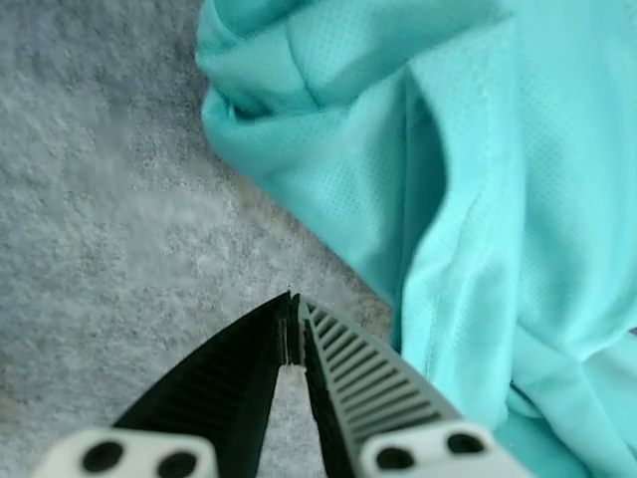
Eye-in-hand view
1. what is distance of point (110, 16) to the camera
11.5 cm.
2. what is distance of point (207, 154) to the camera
13.5 cm.
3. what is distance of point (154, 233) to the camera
14.9 cm.
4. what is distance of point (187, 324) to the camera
17.0 cm.
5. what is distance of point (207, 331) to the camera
17.2 cm.
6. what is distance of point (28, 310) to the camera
16.5 cm.
